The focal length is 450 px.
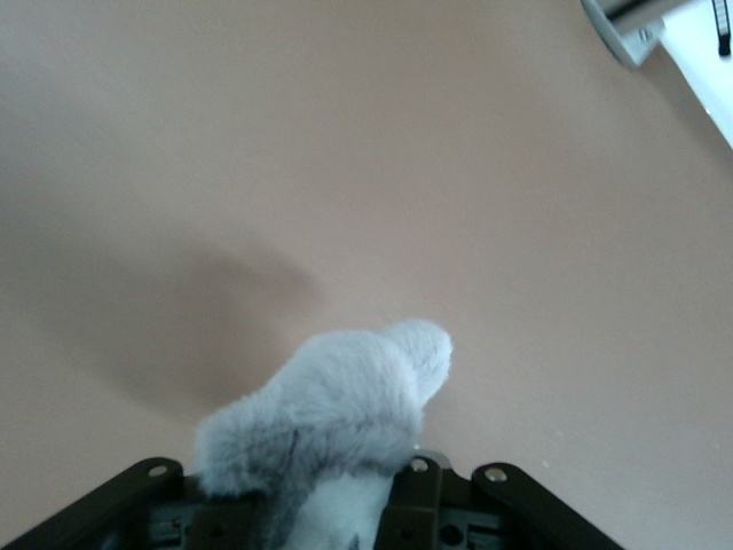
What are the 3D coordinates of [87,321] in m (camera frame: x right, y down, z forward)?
(-0.147, 0.022, 0.229)

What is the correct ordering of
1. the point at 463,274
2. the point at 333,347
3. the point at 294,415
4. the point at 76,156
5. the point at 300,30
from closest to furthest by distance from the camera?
the point at 294,415 → the point at 333,347 → the point at 76,156 → the point at 300,30 → the point at 463,274

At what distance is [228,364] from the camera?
252 mm

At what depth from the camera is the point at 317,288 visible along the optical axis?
0.265m

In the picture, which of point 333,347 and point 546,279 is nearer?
point 333,347

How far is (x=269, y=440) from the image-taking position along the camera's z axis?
0.109 m

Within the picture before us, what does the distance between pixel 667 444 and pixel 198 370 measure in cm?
37.0

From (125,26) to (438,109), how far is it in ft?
0.587

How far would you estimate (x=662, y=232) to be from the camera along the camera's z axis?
1.134 feet

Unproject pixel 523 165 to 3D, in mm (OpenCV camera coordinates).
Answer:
(105, -78, 303)

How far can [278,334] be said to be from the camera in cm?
25.9

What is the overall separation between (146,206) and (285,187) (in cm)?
7.5

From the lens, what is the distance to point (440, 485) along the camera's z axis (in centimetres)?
11.0

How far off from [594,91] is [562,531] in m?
0.318

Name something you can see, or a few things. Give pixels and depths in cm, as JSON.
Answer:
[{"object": "plush toy", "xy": [333, 406], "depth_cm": 11.7}]

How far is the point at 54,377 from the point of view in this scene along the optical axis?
226 millimetres

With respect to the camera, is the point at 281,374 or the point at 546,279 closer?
the point at 281,374

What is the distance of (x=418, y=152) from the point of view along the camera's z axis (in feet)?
0.915
